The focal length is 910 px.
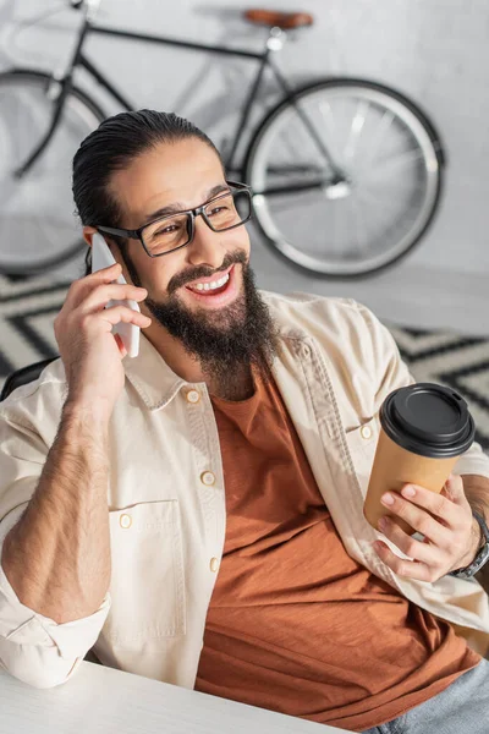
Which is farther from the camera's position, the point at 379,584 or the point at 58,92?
the point at 58,92

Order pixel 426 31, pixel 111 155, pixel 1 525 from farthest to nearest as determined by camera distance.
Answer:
1. pixel 426 31
2. pixel 111 155
3. pixel 1 525

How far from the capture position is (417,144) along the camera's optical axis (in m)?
3.38

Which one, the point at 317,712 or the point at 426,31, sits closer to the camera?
the point at 317,712

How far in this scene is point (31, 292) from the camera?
3.47 meters

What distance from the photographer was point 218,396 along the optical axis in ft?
4.99

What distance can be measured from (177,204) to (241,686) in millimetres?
773

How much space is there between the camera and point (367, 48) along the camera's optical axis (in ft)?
10.7

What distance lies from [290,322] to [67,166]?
7.89 ft

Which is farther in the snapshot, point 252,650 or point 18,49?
point 18,49

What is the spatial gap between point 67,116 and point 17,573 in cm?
262

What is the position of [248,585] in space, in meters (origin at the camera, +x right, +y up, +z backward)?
(0.01, -0.34, -1.40)

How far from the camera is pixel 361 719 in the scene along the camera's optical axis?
1.36 m

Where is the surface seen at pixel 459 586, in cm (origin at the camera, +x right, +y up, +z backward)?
(36, -37, -151)

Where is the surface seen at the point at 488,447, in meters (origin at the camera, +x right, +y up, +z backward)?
(0.72, -0.24, -2.67)

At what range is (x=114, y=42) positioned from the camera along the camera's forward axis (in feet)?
11.2

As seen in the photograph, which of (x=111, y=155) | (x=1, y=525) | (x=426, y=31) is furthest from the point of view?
(x=426, y=31)

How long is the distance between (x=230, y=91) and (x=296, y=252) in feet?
2.18

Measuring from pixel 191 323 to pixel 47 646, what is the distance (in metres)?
0.60

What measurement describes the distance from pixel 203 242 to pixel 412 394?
1.64ft

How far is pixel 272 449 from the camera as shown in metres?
1.49

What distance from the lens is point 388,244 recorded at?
3633 millimetres

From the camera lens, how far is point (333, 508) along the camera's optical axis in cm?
147
